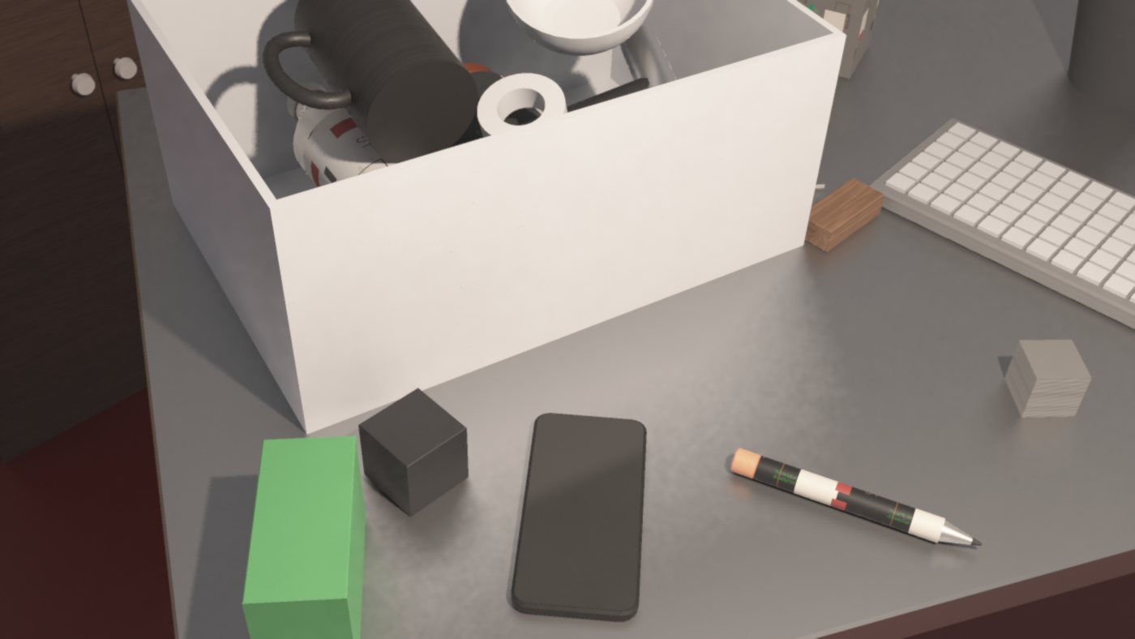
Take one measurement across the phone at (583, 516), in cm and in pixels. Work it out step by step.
Real size ≈ 6.7 cm
Edge pixels: (522, 511), (642, 521)
Size in the image = √((642 - 522)² + (521 - 511)²) = 120 px
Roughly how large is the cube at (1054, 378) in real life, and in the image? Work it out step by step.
Real size ≈ 5.3 cm
Edge pixels: (1004, 378), (1091, 378)
Size in the image = 1091 - 1004 = 87 px
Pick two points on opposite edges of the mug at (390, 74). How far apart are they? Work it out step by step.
Real size ≈ 13.3 cm
Edge pixels: (295, 14), (469, 125)
Size in the image = √((469 - 295)² + (125 - 14)²) = 206 px
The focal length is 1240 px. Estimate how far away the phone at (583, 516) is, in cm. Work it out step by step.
Distance from the camera = focal length × real size / size in the image = 1240 × 6.7 / 120 = 69.2 cm
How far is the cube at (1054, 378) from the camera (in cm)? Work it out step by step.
Distance from the camera = focal length × real size / size in the image = 1240 × 5.3 / 87 = 75.5 cm
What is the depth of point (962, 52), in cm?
110.7
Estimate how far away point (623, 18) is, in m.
0.88
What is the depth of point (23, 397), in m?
1.81
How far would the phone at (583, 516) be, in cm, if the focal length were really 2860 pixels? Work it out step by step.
Distance from the camera = focal length × real size / size in the image = 2860 × 6.7 / 120 = 159.7 cm
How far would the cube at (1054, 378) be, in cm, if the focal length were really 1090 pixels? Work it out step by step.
Distance from the camera = focal length × real size / size in the image = 1090 × 5.3 / 87 = 66.4 cm
